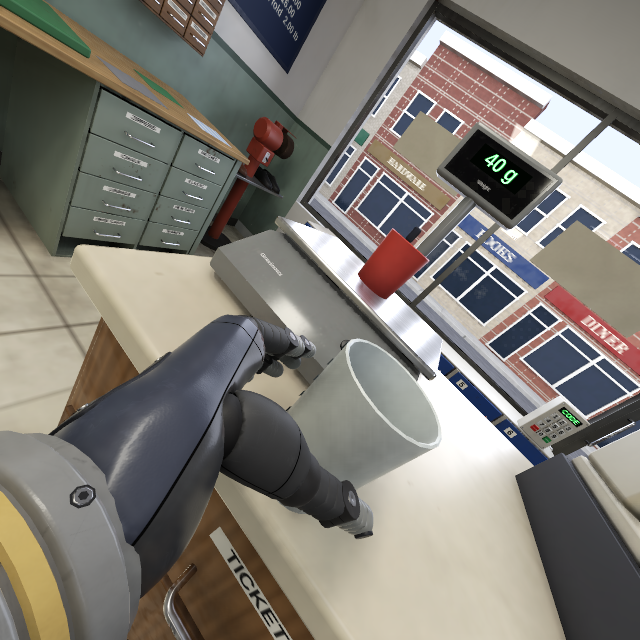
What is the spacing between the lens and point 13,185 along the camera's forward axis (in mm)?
1397

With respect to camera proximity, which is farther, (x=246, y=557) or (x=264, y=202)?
(x=264, y=202)

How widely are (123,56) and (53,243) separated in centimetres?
110.4

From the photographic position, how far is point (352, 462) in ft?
0.551

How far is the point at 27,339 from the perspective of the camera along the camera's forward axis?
99.7 centimetres

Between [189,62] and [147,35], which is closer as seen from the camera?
[147,35]

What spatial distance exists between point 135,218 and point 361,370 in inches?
67.05

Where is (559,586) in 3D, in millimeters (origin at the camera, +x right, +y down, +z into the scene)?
(305, 340, 340)

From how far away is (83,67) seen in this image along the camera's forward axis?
0.911 metres

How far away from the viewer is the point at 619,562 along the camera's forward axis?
1.035ft

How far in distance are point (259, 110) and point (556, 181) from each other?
8.462 ft

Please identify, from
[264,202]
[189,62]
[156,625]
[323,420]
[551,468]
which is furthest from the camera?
[264,202]

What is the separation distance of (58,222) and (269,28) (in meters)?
1.921

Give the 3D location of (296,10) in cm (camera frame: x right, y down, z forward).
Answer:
(-16.8, -221.0, 190.4)

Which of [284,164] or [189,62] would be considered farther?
[284,164]

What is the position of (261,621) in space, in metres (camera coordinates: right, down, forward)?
(-0.051, 0.264, 0.234)

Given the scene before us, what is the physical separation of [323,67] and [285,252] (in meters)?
2.949

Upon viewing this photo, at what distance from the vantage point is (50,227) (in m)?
1.276

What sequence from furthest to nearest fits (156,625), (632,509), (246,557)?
(632,509)
(156,625)
(246,557)

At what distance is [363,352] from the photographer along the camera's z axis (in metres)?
0.224

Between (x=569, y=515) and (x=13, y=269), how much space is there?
1922 mm

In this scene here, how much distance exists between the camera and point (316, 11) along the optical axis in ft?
6.553

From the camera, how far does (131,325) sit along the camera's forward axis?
0.236m
